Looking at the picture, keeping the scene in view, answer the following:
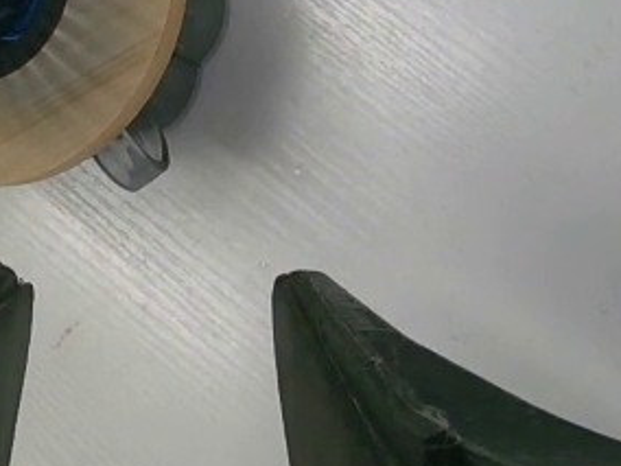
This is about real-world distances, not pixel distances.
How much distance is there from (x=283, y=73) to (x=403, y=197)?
0.061 m

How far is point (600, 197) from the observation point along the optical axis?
29.4 centimetres

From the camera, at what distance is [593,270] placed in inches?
11.67

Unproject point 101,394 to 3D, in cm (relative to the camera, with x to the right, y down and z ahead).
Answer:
(-8.1, 6.3, 33.0)

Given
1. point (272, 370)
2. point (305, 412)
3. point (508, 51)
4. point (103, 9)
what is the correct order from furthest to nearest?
point (272, 370)
point (508, 51)
point (103, 9)
point (305, 412)

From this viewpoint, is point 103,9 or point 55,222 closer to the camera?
point 103,9

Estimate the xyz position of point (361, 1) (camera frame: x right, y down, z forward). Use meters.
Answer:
(0.018, -0.081, 0.303)

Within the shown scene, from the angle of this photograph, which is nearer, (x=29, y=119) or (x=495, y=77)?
(x=29, y=119)

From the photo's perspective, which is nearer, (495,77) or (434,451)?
(434,451)

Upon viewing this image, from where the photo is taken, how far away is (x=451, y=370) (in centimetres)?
10.0

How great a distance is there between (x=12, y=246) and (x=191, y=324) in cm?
8.1

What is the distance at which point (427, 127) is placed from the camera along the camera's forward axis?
0.990 ft

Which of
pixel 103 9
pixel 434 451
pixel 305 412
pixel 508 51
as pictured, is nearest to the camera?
pixel 434 451

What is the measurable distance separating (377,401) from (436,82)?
0.225 meters

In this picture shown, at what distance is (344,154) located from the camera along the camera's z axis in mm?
307

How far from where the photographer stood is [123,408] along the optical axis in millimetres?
329

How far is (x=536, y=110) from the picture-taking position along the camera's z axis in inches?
11.64

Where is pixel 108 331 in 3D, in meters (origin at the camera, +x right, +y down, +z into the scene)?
(-0.078, 0.038, 0.328)

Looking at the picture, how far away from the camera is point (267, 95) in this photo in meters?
0.311

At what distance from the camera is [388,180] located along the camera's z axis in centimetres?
30.5

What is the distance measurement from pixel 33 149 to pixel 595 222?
0.180 metres

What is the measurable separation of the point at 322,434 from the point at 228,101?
21.6 centimetres

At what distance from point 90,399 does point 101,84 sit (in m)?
0.152
